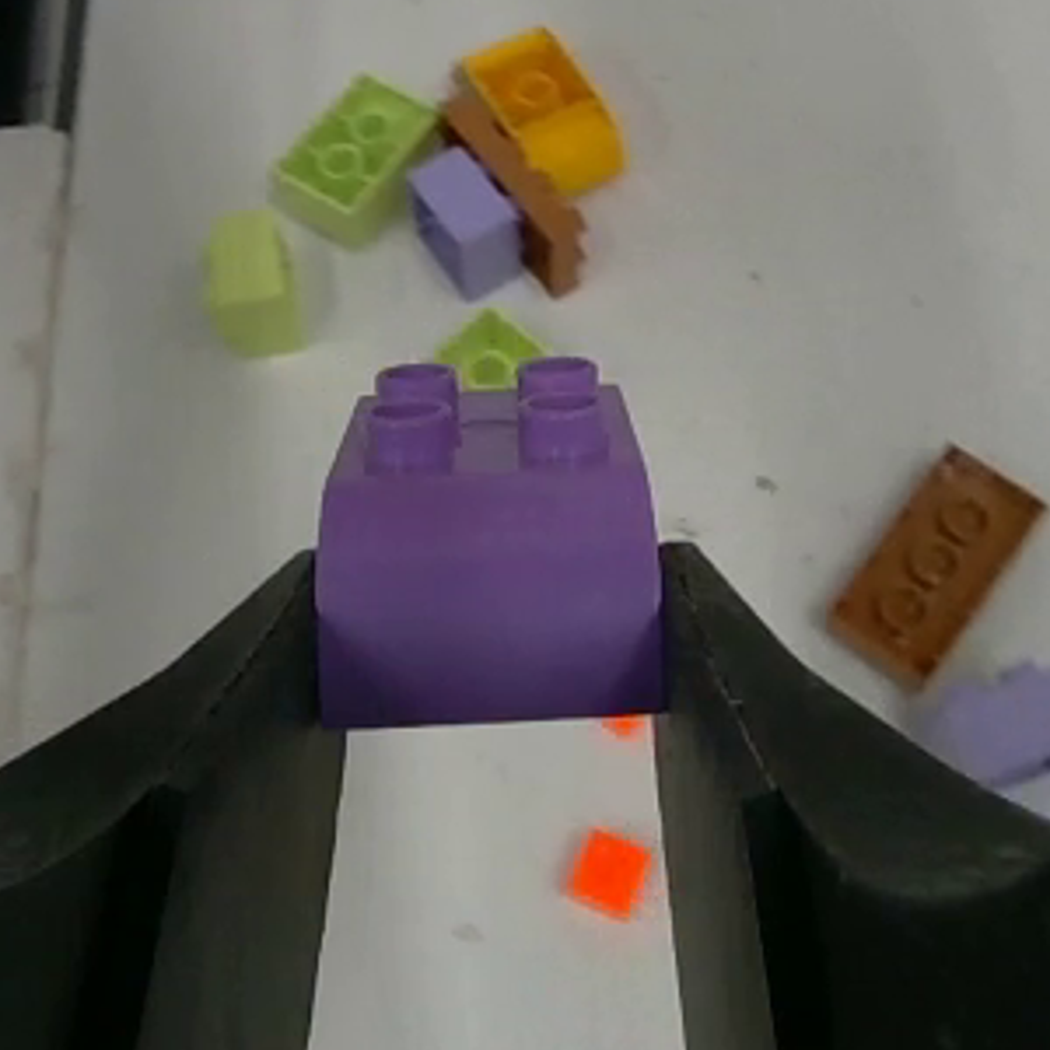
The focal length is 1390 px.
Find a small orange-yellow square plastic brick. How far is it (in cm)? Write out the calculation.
Location: (526, 78)
Endpoints: (500, 45), (606, 180)
Size in the image = √((606 − 500)² + (180 − 45)²) = 172 px
Actual size ≈ 5.7 cm
Distance = focal length × actual size / size in the image = 1390 × 5.7 / 172 = 46.1 cm
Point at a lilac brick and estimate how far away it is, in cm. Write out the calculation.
Location: (488, 575)
Endpoints: (321, 548), (653, 535)
Size in the image = √((653 − 321)² + (548 − 535)²) = 332 px
Actual size ≈ 3.1 cm
Distance = focal length × actual size / size in the image = 1390 × 3.1 / 332 = 13.0 cm
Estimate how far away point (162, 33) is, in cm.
48.6
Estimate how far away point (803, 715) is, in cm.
9.5
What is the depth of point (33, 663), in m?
0.373
